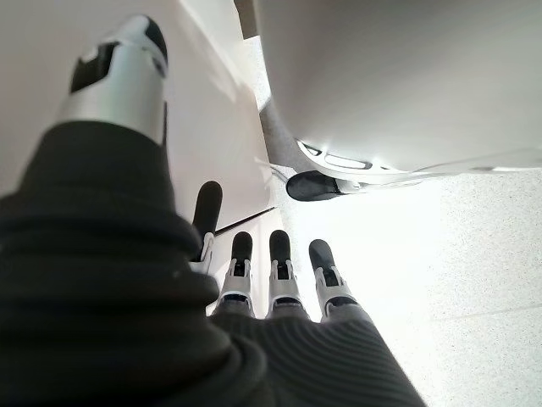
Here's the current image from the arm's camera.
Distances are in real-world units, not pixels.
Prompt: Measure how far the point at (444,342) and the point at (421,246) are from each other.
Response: 19.3 centimetres

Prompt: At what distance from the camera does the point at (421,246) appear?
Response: 53.2 centimetres

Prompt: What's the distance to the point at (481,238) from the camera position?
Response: 51.7 centimetres

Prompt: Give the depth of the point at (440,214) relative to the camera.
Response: 52.6 centimetres

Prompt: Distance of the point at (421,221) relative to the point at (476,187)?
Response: 11.6 centimetres

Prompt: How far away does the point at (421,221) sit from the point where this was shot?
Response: 53.1 centimetres

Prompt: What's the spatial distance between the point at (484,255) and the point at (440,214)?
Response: 10.8 centimetres

